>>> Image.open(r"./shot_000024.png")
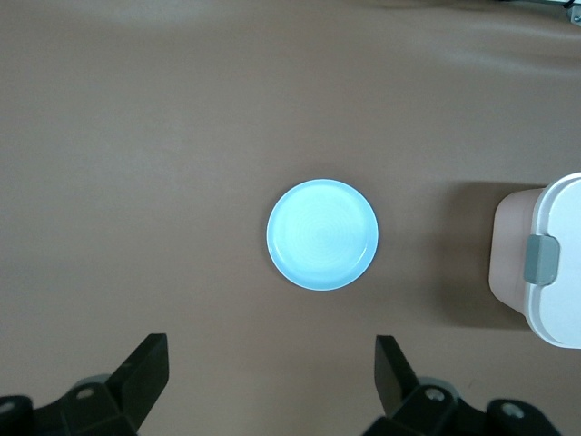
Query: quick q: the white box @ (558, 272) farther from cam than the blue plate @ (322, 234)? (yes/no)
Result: no
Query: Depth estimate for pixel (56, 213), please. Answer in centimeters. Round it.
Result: Its depth is about 58 cm.
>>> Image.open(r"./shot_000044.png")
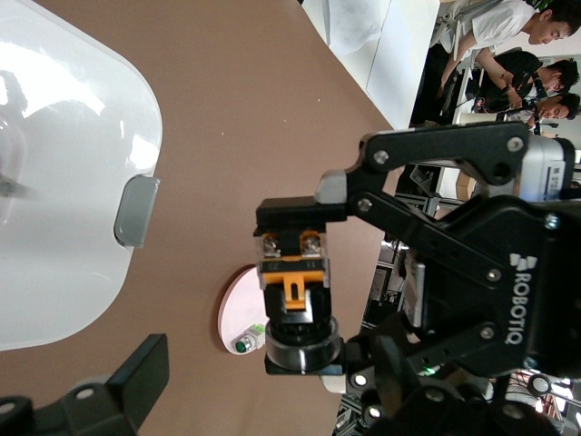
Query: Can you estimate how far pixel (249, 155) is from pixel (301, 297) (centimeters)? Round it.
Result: That's roughly 50 cm.
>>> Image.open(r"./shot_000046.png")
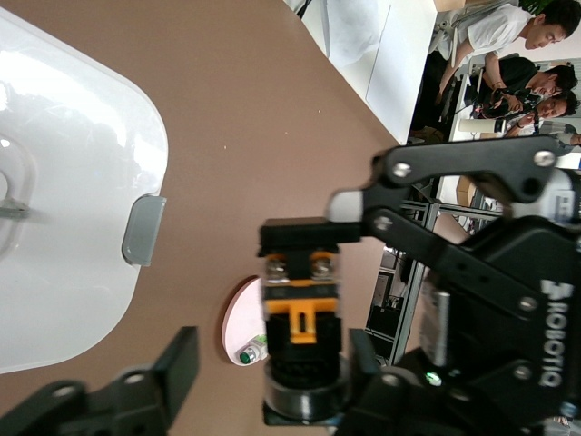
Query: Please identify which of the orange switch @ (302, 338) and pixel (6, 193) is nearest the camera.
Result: Looks like the orange switch @ (302, 338).
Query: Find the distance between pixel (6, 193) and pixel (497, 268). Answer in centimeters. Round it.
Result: My estimate is 29 cm.
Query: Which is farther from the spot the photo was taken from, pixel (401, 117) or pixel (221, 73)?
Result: Pixel (401, 117) is the farther one.
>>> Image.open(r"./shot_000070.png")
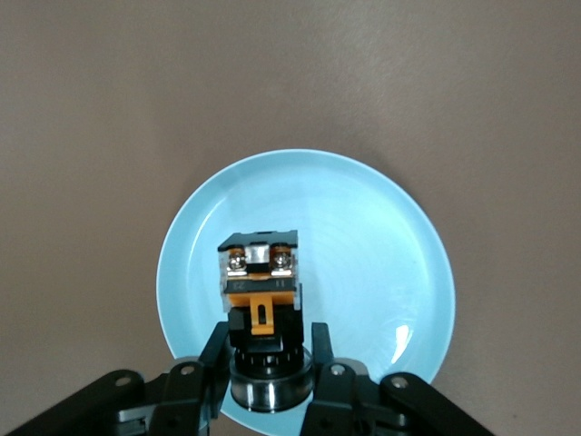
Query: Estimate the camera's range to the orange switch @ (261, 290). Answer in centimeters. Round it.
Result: It's about 12 cm away.
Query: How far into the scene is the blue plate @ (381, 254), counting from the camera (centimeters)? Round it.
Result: Approximately 22 cm.
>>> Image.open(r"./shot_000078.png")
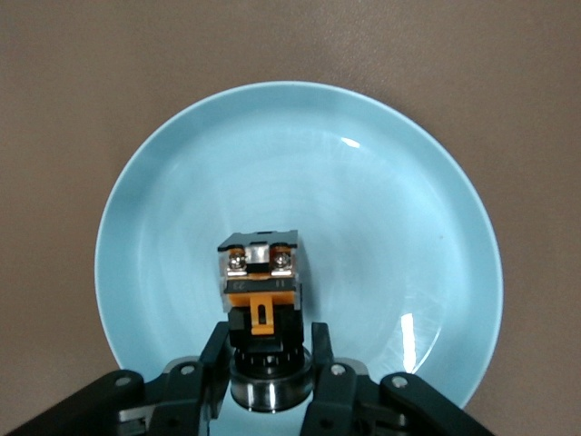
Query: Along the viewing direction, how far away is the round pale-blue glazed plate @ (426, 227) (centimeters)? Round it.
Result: Roughly 16 cm from the viewpoint.
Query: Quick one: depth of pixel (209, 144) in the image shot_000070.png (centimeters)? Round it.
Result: Somewhere near 23 cm.
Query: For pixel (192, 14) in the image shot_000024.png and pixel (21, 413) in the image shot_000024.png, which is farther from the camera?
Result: Pixel (192, 14) in the image shot_000024.png, I'd say.
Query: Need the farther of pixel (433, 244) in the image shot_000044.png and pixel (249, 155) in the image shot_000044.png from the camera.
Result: Pixel (249, 155) in the image shot_000044.png is farther.
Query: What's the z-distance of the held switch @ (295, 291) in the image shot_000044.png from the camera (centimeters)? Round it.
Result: It's roughly 17 cm from the lens.
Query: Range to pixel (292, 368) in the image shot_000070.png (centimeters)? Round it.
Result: Depth: 13 cm.
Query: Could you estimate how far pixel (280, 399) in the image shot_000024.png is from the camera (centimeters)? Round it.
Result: Estimated at 62 cm.
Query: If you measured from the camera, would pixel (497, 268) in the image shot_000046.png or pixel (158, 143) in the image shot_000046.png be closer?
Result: Pixel (497, 268) in the image shot_000046.png, I think.
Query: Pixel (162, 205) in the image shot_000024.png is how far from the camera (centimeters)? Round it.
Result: Looks like 59 cm.
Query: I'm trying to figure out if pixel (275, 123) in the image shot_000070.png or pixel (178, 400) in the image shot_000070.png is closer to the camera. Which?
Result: That's pixel (178, 400) in the image shot_000070.png.
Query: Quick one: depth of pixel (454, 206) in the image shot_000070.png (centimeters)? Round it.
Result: Around 21 cm.
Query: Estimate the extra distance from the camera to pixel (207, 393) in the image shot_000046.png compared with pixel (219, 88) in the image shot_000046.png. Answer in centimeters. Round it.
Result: Just about 10 cm.
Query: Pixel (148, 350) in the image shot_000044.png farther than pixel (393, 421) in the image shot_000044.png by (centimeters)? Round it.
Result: 5 cm, approximately.
